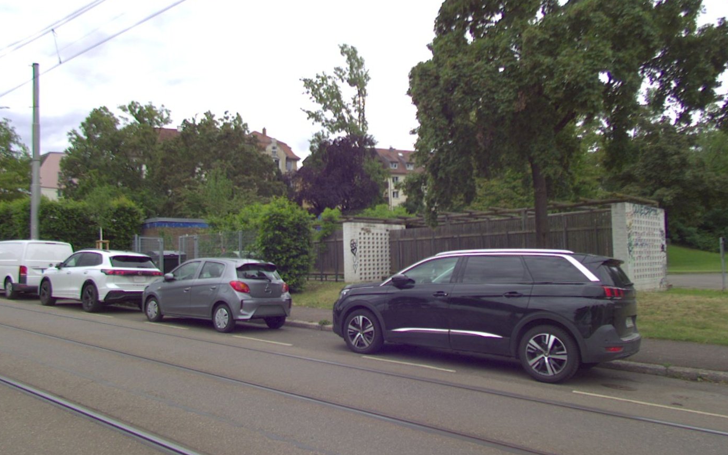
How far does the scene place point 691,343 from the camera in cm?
862

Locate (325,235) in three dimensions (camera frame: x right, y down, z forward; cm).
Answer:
(-157, 30, 2079)

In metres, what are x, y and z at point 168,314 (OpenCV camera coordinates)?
(-4.26, 1.84, 11.22)

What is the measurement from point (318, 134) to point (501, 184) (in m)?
56.0

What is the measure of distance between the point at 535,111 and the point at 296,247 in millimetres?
9065

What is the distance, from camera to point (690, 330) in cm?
954

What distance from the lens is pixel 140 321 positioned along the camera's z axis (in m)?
12.1

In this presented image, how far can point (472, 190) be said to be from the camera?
12454mm

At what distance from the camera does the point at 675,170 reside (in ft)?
111

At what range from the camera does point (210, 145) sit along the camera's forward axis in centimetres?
4488

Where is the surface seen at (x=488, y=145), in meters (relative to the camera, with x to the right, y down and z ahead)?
(2.65, -1.70, 11.42)

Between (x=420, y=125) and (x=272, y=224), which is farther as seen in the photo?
(x=272, y=224)

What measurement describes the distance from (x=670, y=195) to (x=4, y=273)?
34.4m

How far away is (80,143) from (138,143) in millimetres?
7469

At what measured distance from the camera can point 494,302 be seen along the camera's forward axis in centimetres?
708

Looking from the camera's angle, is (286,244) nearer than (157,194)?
Yes

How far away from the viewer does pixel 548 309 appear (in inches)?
261

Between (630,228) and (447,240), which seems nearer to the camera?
(630,228)

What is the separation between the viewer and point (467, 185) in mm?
12668

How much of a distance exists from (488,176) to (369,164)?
60.0 meters

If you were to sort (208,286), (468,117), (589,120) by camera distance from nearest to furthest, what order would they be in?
1. (589,120)
2. (468,117)
3. (208,286)

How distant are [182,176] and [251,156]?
598 centimetres

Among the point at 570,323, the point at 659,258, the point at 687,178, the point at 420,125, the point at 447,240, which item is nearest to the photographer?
the point at 570,323
